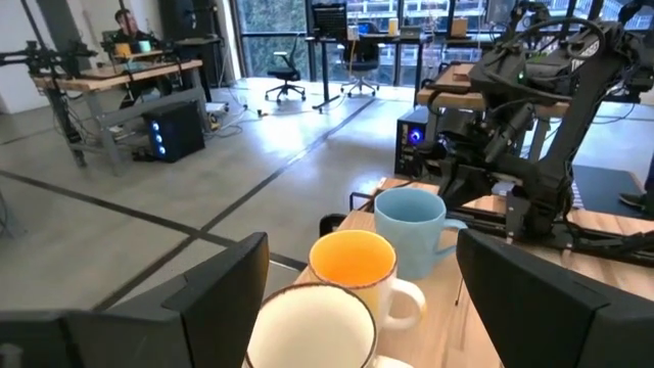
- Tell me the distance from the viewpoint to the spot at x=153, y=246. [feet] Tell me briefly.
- 7.0 feet, roughly.
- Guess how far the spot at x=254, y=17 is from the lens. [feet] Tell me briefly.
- Depth: 17.9 feet.
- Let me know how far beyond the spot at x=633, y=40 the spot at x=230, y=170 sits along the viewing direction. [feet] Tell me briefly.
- By about 8.5 feet.
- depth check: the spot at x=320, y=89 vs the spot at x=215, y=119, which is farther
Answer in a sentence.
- The spot at x=320, y=89, it's more distant.
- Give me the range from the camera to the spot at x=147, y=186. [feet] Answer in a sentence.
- The camera is 9.5 feet from the spot at x=147, y=186.
